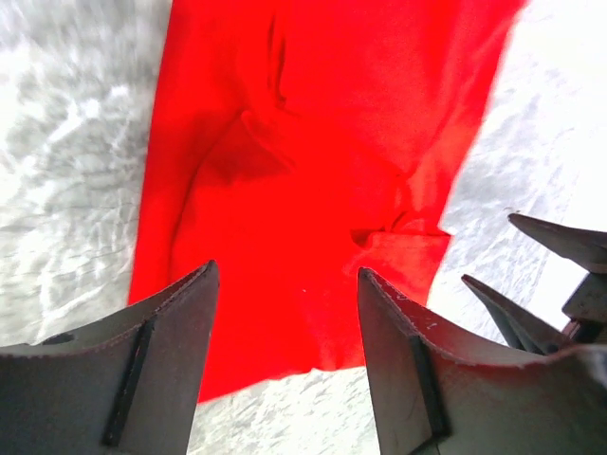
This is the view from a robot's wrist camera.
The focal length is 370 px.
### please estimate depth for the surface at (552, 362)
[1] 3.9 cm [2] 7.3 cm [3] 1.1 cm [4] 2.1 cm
[1] 3.9 cm

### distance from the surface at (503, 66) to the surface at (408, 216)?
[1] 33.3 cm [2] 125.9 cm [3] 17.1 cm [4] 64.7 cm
[3] 17.1 cm

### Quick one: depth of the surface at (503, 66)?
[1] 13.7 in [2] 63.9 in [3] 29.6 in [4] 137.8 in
[1] 13.7 in

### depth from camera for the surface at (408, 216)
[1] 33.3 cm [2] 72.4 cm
[1] 33.3 cm

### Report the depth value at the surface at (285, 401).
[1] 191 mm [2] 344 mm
[2] 344 mm

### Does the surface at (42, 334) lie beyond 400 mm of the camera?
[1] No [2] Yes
[1] No

